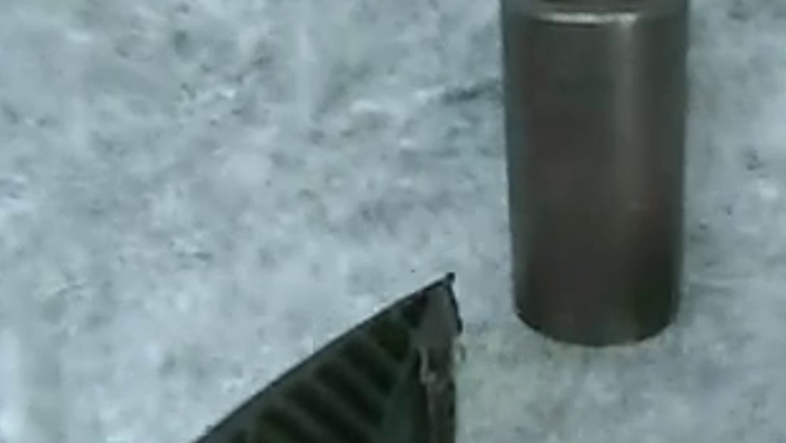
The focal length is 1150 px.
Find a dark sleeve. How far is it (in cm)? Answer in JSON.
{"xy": [596, 154], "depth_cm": 10.7}
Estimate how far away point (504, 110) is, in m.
0.11
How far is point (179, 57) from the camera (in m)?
0.12
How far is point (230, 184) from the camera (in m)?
0.13
